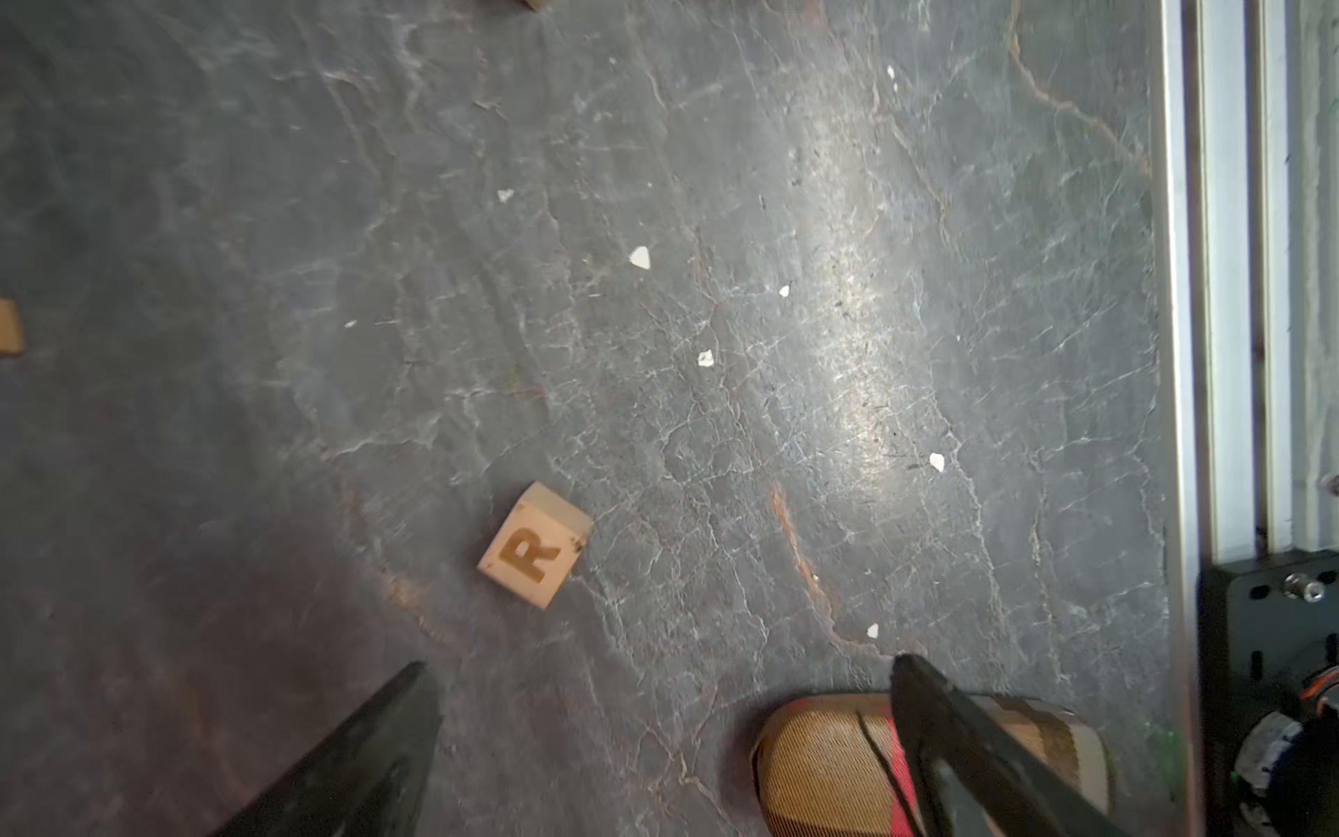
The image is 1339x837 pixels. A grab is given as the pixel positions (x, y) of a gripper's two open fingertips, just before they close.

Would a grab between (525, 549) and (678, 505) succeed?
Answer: No

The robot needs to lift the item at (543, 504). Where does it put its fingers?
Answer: [[490, 497], [595, 567]]

